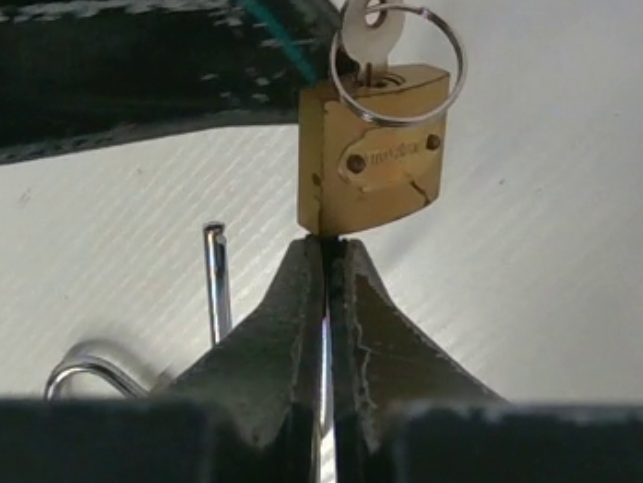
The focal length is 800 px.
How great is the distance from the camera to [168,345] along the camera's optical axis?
232 mm

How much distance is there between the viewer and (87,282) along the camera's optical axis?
0.767 ft

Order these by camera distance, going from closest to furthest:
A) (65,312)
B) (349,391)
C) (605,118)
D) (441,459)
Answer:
1. (441,459)
2. (349,391)
3. (605,118)
4. (65,312)

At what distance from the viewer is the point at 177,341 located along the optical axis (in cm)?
23.1

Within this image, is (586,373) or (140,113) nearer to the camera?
(140,113)

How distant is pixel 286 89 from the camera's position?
141 mm

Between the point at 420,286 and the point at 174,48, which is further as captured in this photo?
the point at 420,286

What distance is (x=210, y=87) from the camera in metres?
0.137

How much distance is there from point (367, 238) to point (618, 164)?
0.214 feet

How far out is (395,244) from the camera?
0.208m

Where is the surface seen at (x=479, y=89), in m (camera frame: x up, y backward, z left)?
(0.038, -0.194, -0.039)

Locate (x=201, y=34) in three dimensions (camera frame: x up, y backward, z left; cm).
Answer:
(3.4, -12.9, 2.0)

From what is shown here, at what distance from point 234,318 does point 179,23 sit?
0.371ft

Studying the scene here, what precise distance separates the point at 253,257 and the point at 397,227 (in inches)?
1.60

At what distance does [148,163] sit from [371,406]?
0.519 ft

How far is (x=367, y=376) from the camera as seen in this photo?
8.5 centimetres

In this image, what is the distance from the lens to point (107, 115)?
132 mm

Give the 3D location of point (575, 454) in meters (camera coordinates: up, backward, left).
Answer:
(-0.009, -0.034, -0.011)

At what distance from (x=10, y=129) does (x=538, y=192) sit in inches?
4.92

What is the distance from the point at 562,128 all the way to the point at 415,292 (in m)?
0.056

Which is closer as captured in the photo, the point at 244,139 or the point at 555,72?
the point at 555,72

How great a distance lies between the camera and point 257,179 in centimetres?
21.4

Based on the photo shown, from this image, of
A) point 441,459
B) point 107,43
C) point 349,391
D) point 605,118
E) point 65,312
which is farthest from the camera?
point 65,312
